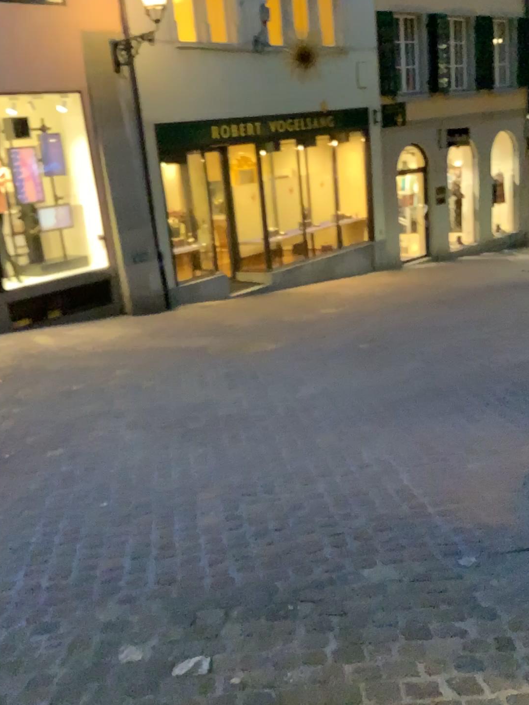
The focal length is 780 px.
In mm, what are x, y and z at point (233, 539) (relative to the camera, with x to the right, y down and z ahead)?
(-131, 797, 3321)

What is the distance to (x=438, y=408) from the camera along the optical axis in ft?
16.2

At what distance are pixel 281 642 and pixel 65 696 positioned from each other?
26.7 inches

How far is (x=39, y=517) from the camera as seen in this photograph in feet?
12.2

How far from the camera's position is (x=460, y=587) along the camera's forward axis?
9.03ft

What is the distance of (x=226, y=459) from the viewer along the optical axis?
4.30 meters

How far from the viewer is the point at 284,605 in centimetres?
273

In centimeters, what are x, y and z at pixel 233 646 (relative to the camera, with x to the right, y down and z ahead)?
(-10, 94, 249)

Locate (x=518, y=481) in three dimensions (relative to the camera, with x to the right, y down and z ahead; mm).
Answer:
(1204, 608, 3704)

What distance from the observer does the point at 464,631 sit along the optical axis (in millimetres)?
2449

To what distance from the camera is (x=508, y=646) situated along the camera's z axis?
2339 mm

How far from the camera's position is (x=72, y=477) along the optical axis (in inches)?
166

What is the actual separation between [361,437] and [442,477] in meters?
0.74

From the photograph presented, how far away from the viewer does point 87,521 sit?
3.63m
